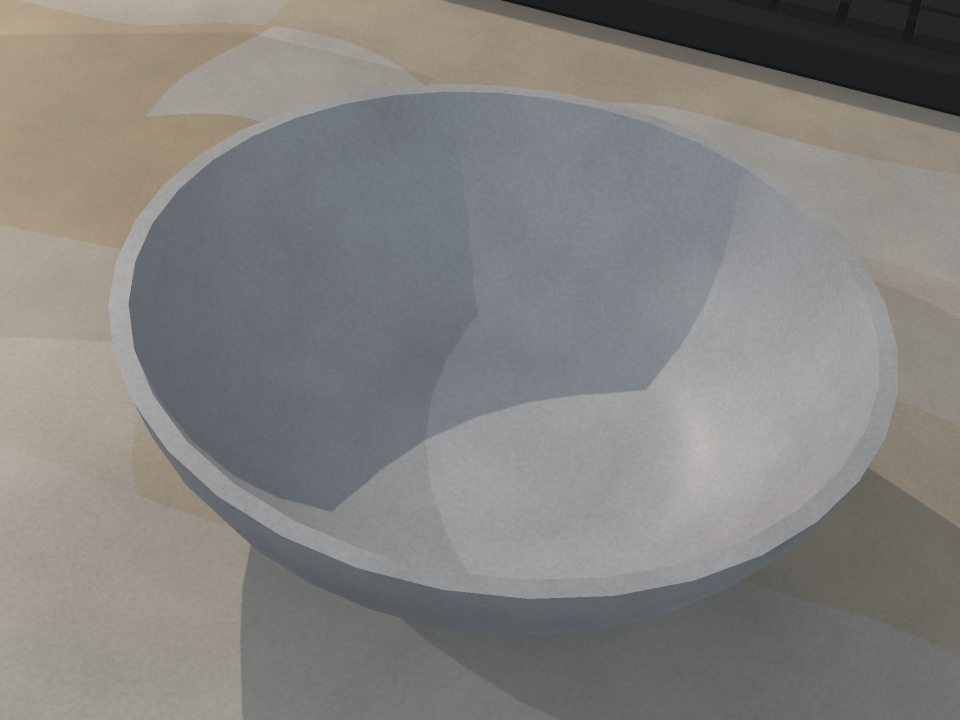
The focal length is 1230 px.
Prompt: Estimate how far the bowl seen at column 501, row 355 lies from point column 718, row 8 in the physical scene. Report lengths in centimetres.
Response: approximately 15.4 centimeters

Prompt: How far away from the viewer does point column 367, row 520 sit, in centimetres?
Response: approximately 21.0 centimeters

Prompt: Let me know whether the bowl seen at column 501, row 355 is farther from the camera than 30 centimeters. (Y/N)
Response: N

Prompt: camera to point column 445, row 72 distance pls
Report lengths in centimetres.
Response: approximately 33.3 centimeters

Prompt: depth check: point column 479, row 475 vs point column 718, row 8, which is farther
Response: point column 718, row 8

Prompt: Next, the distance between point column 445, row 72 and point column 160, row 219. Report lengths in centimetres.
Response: approximately 14.3 centimeters

